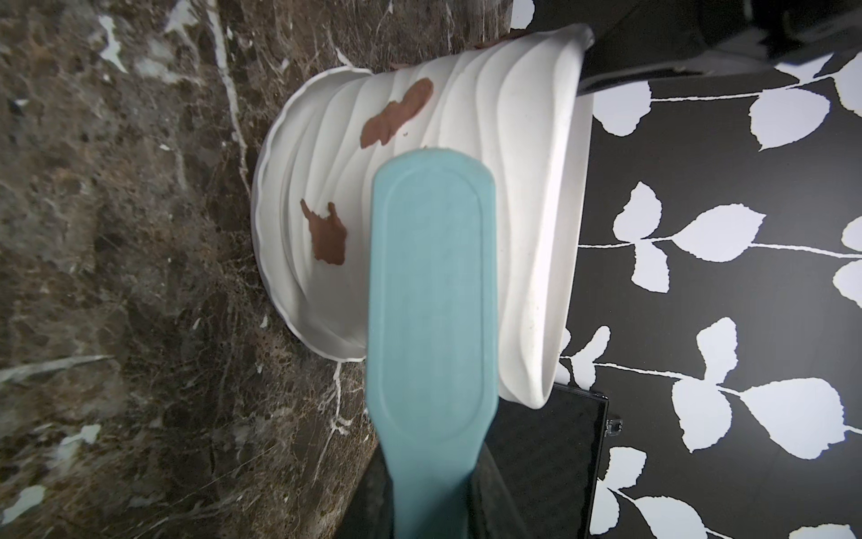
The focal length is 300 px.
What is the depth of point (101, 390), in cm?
13.7
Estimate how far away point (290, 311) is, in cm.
19.2
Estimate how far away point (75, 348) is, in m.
0.13
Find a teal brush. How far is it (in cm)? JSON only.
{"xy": [433, 280], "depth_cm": 7.5}
